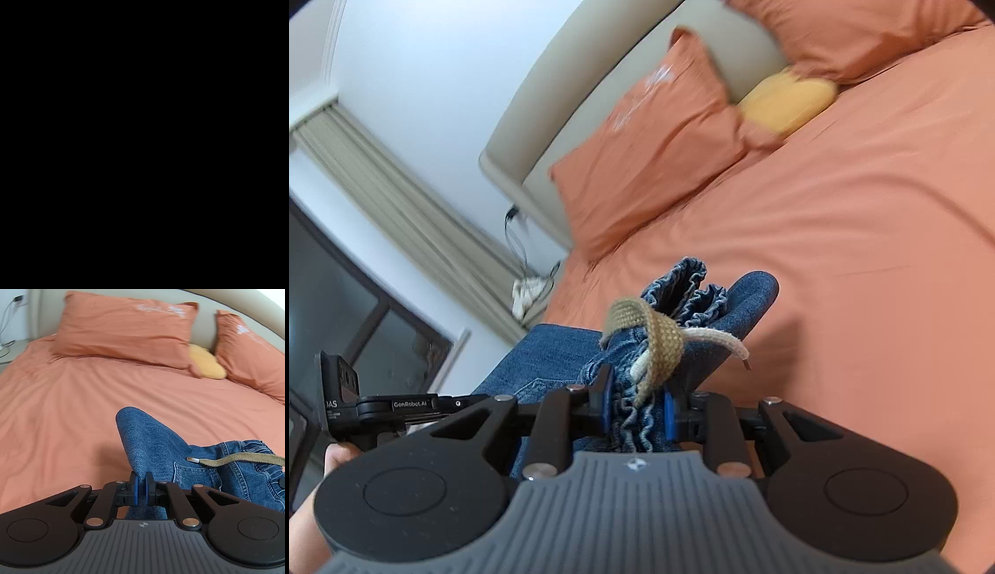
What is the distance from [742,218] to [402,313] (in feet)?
5.740

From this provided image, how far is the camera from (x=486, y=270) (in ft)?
5.254

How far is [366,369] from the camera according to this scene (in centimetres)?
125.5

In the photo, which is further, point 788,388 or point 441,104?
point 441,104

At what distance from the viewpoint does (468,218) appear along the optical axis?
1.594 m

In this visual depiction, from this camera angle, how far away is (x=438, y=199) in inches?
59.32

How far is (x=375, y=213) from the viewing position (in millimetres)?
1297

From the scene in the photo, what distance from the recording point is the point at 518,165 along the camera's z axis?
3.972ft

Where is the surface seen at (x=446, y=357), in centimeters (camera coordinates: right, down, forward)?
(-98.1, 28.9, 141.4)

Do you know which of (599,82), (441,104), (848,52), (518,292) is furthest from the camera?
(518,292)

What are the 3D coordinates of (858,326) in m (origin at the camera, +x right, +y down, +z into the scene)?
(0.184, 0.022, 0.239)

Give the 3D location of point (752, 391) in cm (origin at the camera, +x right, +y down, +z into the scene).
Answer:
(10.4, 8.6, 29.4)

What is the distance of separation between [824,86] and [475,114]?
4.289 feet

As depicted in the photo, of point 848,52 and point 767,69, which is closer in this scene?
point 848,52

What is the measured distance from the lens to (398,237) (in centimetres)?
134.3

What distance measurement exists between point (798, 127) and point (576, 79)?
0.746 meters

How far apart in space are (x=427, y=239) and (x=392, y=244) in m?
0.269

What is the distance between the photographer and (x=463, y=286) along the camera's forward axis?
4.836ft

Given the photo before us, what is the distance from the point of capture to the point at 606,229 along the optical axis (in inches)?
35.04

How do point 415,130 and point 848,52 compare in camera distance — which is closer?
point 848,52

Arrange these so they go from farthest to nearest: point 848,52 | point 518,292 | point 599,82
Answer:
point 518,292 → point 599,82 → point 848,52

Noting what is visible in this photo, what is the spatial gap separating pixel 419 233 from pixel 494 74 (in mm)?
873

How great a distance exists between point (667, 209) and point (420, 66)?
1.387m
